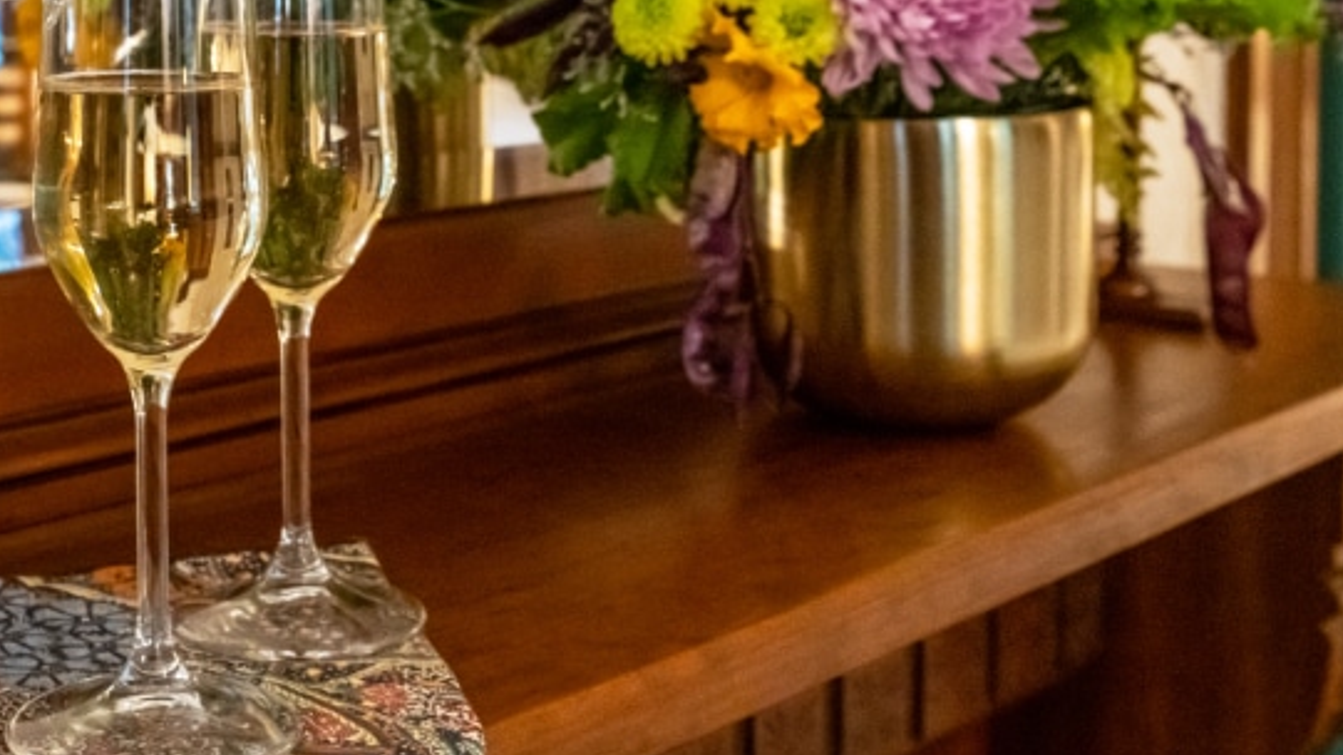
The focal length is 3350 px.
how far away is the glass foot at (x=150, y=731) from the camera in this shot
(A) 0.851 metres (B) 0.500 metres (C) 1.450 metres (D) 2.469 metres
(A) 0.851 metres
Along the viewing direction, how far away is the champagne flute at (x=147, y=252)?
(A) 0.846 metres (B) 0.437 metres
(A) 0.846 metres
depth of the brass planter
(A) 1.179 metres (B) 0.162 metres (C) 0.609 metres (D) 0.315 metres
(A) 1.179 metres
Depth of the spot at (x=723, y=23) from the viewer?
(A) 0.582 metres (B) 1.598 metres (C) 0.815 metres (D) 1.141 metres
(D) 1.141 metres
